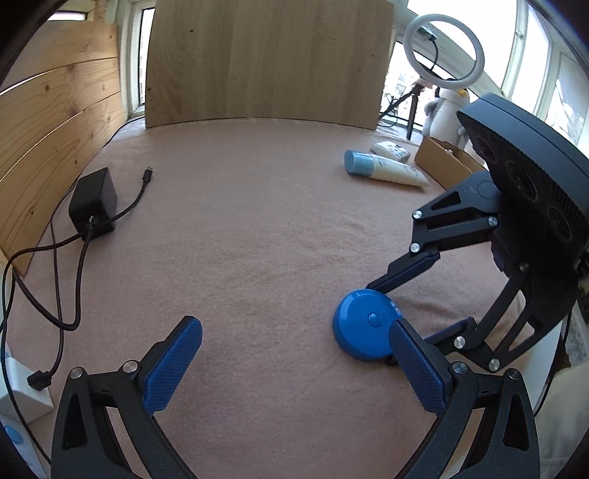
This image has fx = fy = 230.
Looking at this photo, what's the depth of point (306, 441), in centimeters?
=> It's roughly 9.8cm from the lens.
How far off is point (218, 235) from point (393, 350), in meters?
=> About 0.164m, straight-line.
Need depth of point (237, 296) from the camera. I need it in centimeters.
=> Its depth is about 15.7cm.
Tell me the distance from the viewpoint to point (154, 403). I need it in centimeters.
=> Close to 5.6cm.
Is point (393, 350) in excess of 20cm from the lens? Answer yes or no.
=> No.
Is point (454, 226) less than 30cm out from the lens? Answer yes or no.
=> Yes.
